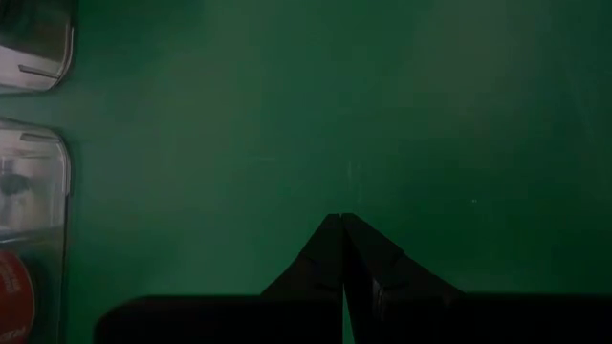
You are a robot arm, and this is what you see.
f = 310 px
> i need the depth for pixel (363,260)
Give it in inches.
2.8
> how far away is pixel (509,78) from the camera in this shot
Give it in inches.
4.5
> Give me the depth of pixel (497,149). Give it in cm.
11.6
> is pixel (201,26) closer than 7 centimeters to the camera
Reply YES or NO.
NO
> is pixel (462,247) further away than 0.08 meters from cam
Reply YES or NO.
YES
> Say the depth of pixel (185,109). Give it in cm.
16.9
